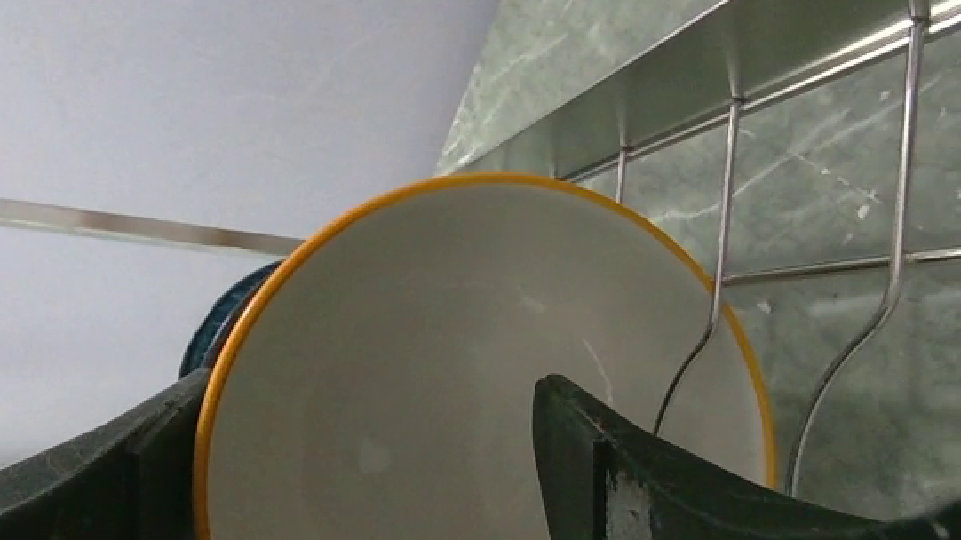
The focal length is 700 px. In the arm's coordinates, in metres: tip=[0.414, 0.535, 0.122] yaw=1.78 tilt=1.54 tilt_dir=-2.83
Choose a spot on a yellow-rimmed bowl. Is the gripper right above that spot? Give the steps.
Yellow-rimmed bowl: at (444, 482)
Where the gripper would land: (782, 437)
Error right in the picture ≈ -0.001 m
Error up in the picture ≈ -0.021 m
Picture right, in the arm's axes = (cos(yaw), sin(yaw)) = (cos(1.78), sin(1.78)) = (-0.208, 0.978)
Picture up, in the arm's axes = (-sin(yaw), cos(yaw)) = (-0.978, -0.208)
Move = error right * picture right + error up * picture up = -0.001 * (-0.208, 0.978) + (-0.021) * (-0.978, -0.208) = (0.021, 0.003) m
Goal = tip + move = (0.414, 0.535) + (0.021, 0.003) = (0.435, 0.538) m
Length of the move = sqrt(0.021^2 + 0.003^2) = 0.021 m
Lined up (within 0.02 m)? 0.021 >= 0.02, so no
